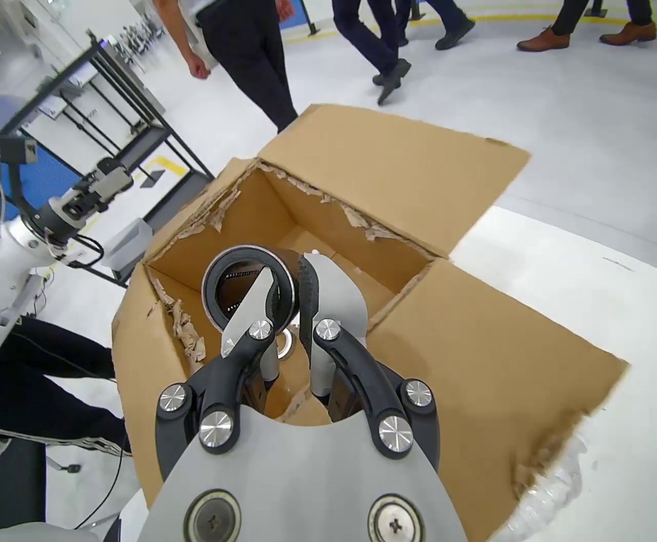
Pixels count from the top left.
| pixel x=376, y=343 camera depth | 18.2 centimeters |
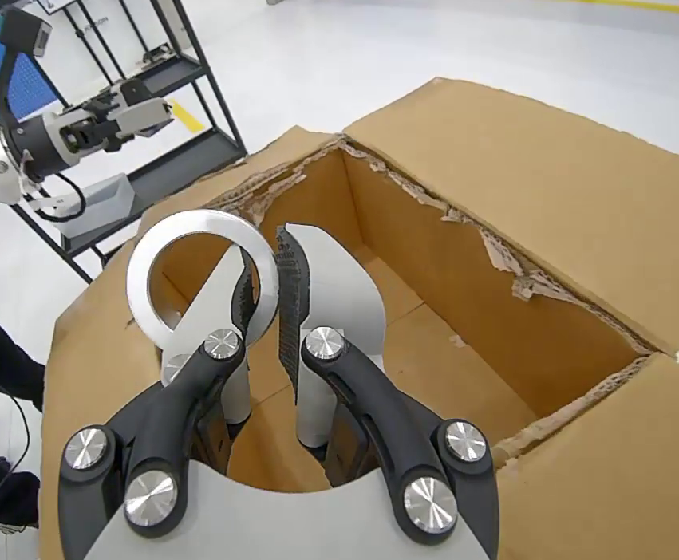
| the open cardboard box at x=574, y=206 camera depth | 24.0 centimeters |
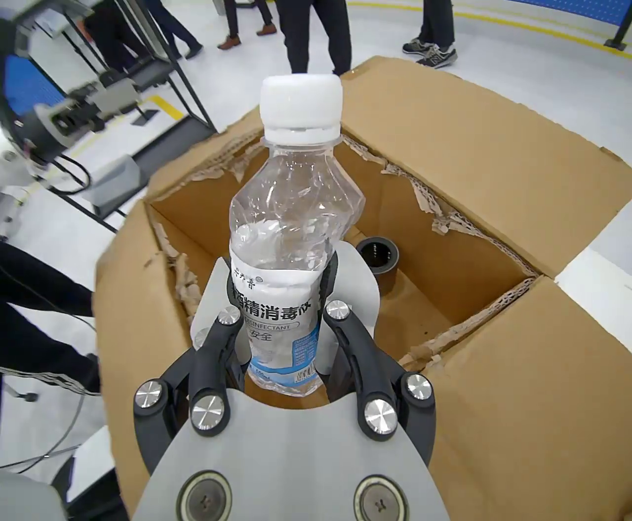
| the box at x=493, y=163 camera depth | 17.4 centimeters |
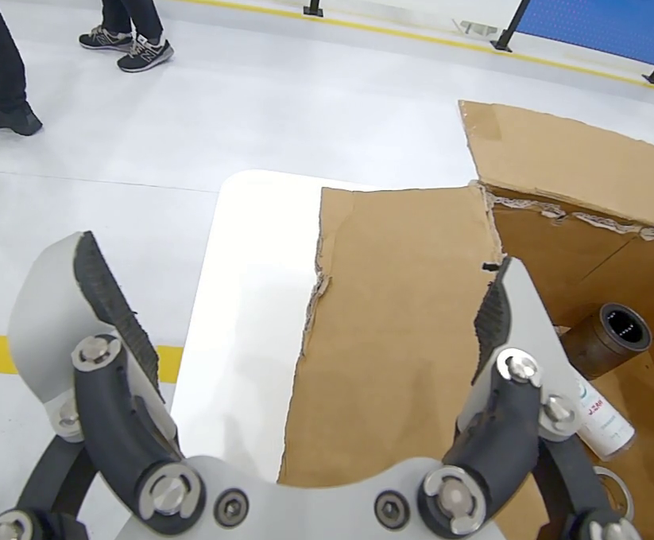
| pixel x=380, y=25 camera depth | 252.6 centimeters |
